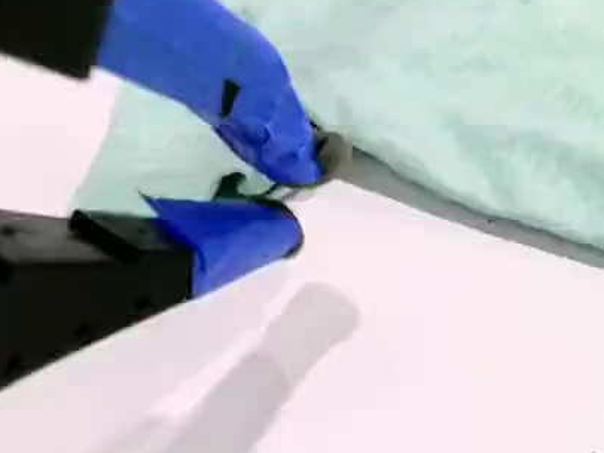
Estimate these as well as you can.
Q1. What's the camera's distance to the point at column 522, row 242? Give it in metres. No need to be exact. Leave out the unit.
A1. 0.12

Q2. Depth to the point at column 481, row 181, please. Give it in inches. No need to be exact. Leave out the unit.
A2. 5

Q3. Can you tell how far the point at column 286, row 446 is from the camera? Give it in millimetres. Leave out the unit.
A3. 114

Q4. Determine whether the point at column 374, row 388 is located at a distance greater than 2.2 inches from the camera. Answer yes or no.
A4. yes

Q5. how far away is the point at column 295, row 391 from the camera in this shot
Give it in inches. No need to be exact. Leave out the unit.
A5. 5

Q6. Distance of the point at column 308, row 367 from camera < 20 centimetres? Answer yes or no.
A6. yes

